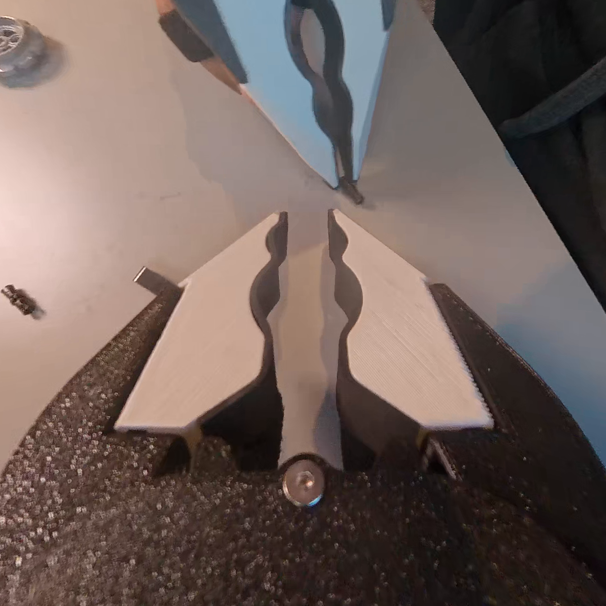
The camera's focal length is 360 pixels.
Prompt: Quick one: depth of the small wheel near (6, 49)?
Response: Roughly 7.4 in.

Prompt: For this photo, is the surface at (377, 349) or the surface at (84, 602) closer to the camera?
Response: the surface at (84, 602)

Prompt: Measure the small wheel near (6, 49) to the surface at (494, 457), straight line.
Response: Just about 11.3 in.

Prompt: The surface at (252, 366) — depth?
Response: About 3.0 in from the camera.

